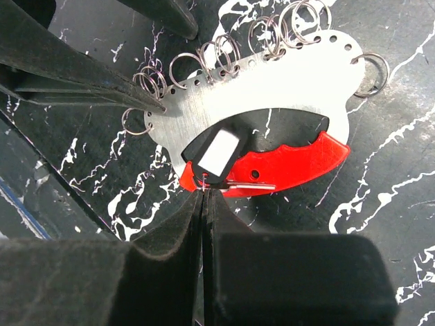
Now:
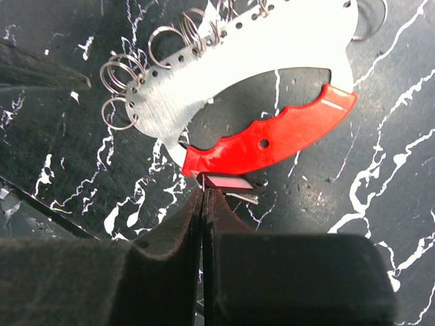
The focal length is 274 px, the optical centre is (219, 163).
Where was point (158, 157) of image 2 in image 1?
[159, 155]
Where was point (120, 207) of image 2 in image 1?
[122, 194]
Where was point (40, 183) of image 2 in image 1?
[65, 161]
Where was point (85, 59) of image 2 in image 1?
[114, 61]
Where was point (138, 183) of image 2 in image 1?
[140, 175]
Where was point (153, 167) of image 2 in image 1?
[154, 164]
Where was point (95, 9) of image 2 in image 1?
[127, 22]
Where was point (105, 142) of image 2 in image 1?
[119, 135]
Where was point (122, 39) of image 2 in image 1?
[145, 48]
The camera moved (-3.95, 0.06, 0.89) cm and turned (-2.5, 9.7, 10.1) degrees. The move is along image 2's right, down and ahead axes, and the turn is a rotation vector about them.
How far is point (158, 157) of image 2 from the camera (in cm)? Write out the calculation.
In image 1: (159, 155)
Lens distortion: small
With the camera's turn undone = (159, 155) rotated by (2.5, -9.7, -10.1) degrees = (107, 158)
Parallax in x = 107 - 158 = -51 px
Pixels from centre = 107 - 219 = -112 px
Depth = (focal length * move right - pixels from centre * move ahead) / parallax = (274 * (-3.95) - (-112) * 0.89) / (-51) = (-1082.3 - (-99.68)) / (-51) = -982.62 / (-51) = 19.3 cm
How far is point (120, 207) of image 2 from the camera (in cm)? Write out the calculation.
In image 1: (122, 194)
Lens distortion: small
With the camera's turn undone = (122, 194) rotated by (2.5, -9.7, -10.1) degrees = (74, 206)
Parallax in x = 74 - 120 = -46 px
Pixels from centre = 74 - 219 = -145 px
Depth = (focal length * move right - pixels from centre * move ahead) / parallax = (274 * (-3.95) - (-145) * 0.89) / (-46) = (-1082.3 - (-129.05)) / (-46) = -953.25 / (-46) = 20.7 cm
